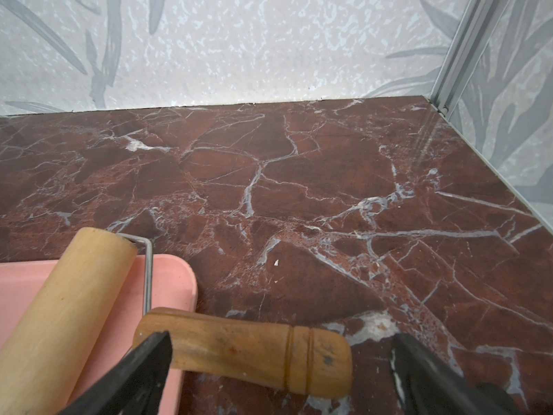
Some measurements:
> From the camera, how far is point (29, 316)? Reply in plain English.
Somewhere near 13.5 cm.
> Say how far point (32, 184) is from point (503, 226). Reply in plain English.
Somewhere around 50.5 cm.
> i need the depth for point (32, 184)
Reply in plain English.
Somewhere near 27.7 cm.
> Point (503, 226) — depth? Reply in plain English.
It's 21.4 cm away.
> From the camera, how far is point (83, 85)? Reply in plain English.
It's roughly 40.2 cm from the lens.
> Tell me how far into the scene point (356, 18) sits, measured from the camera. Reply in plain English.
Around 35.0 cm.
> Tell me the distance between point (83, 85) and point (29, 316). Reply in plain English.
Approximately 41.2 cm.
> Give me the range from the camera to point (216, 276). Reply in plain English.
19.4 cm or so.
